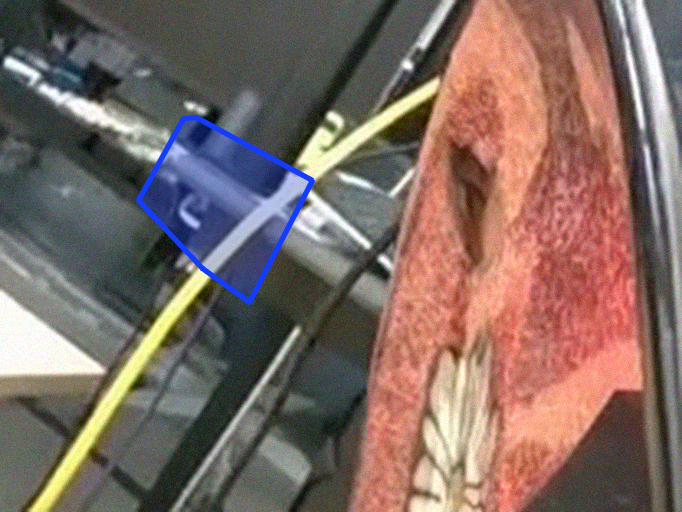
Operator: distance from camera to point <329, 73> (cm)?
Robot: Around 96.5 cm
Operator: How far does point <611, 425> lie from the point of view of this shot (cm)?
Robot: Around 9.0 cm
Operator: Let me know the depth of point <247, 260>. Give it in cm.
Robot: Around 89.5 cm
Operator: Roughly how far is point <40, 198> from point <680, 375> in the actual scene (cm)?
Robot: Around 385.2 cm
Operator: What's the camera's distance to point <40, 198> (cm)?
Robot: Around 379.7 cm
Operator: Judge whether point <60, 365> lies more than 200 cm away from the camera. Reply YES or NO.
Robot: NO
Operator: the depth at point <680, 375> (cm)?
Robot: Around 7.5 cm
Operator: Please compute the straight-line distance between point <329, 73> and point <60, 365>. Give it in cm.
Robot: Around 45.9 cm
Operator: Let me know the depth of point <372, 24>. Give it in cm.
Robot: Around 96.2 cm
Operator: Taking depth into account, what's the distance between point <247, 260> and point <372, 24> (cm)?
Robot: Around 24.2 cm
